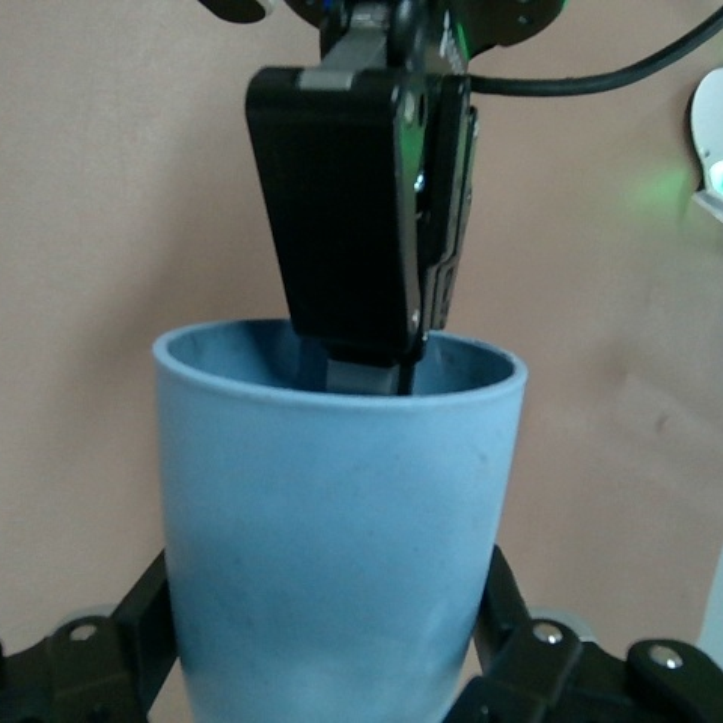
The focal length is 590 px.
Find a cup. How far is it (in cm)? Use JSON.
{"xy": [330, 518], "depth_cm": 9.9}
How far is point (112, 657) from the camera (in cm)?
10.3
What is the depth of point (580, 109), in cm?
62.0
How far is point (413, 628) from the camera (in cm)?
11.1
